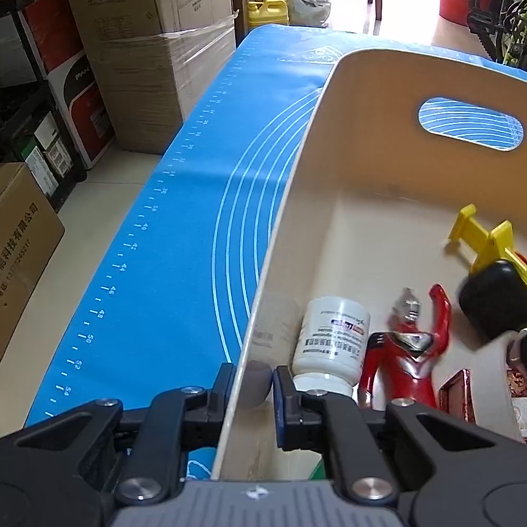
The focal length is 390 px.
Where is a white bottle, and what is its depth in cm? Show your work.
Pixel: (335, 326)
Endpoints: (299, 339), (364, 352)
Size in the image = sqrt((364 - 299)**2 + (352 - 339)**2) = 66 px
True size ~ 3.5 cm
Distance from the camera = focal length * true size / size in the image = 390 * 3.5 / 66 = 20.7 cm
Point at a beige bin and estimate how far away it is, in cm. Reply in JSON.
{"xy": [376, 193], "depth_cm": 28.6}
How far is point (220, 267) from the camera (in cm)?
26.7
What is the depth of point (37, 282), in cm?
81.8
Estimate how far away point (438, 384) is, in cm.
20.3
